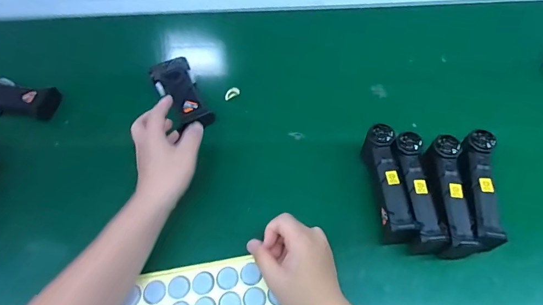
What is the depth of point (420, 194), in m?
0.436
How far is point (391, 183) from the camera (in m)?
0.445
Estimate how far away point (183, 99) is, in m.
0.576
